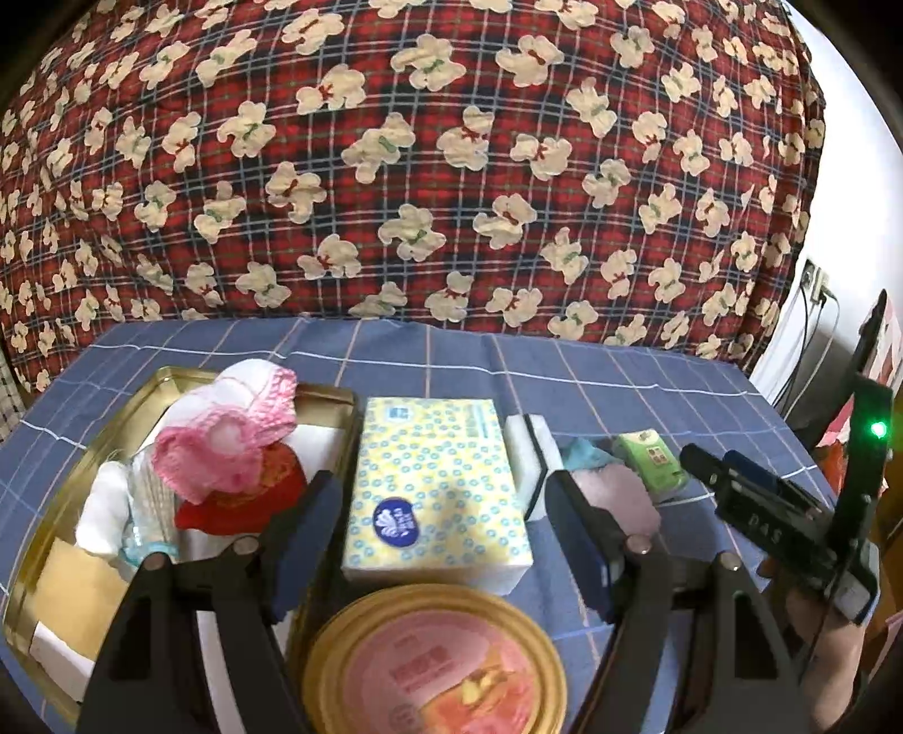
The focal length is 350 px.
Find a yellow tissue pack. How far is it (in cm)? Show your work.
Position in the image: (437, 480)
Edges: (353, 483), (520, 500)
Size in pixels = √((520 - 353)² + (500 - 483)²) = 168 px
Actual size ≈ 9.1 cm
Distance from the camera = focal length × actual size / size in pixels = 350 × 9.1 / 168 = 19.0 cm
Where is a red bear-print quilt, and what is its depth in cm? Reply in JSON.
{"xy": [451, 170], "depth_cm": 32.4}
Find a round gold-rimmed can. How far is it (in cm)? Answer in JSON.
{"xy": [434, 661], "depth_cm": 10.5}
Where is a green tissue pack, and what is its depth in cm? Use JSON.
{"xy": [649, 463], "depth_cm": 24.7}
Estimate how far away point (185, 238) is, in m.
0.32
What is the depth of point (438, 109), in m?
0.27
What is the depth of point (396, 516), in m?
0.16
